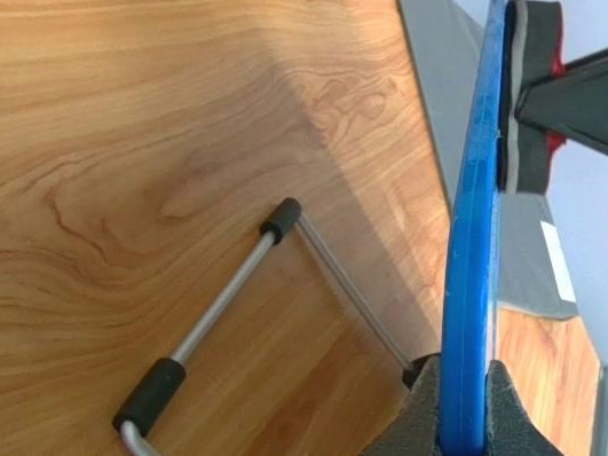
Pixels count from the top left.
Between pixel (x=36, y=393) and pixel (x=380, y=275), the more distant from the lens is pixel (x=380, y=275).
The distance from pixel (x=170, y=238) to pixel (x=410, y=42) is 362 millimetres.
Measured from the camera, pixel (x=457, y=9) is 713 millimetres away.
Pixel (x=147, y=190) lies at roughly 276 millimetres from the camera.
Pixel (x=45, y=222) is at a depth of 235 millimetres.
